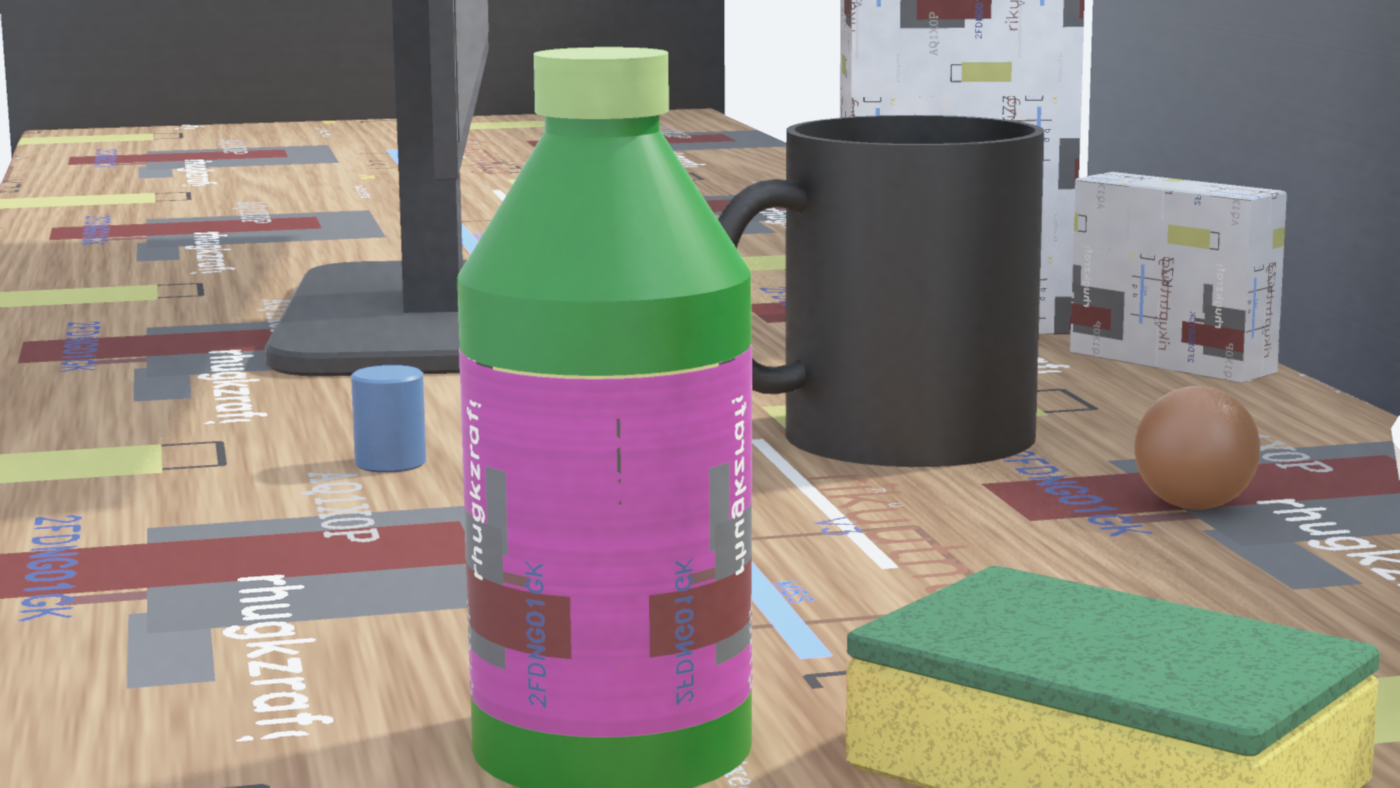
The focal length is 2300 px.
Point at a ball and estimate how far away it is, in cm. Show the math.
Position in the image: (1197, 447)
Edges: (1153, 404), (1241, 491)
Size in the image = √((1241 - 1153)² + (491 - 404)²) = 124 px
Physical size ≈ 3.9 cm
Depth = focal length · physical size / size in the image = 2300 · 3.9 / 124 = 72.3 cm
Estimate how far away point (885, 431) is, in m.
0.80
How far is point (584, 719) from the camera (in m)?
0.52
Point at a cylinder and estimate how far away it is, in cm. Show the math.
Position in the image: (388, 418)
Edges: (386, 365), (390, 472)
Size in the image = √((390 - 386)² + (472 - 365)²) = 107 px
Physical size ≈ 3.7 cm
Depth = focal length · physical size / size in the image = 2300 · 3.7 / 107 = 79.5 cm
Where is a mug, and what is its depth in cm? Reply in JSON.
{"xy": [907, 287], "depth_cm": 78.3}
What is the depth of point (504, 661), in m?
0.52
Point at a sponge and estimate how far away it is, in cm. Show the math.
Position in the image: (1102, 693)
Edges: (847, 677), (1373, 677)
Size in the image = 1373 - 847 = 526 px
Physical size ≈ 11.7 cm
Depth = focal length · physical size / size in the image = 2300 · 11.7 / 526 = 51.2 cm
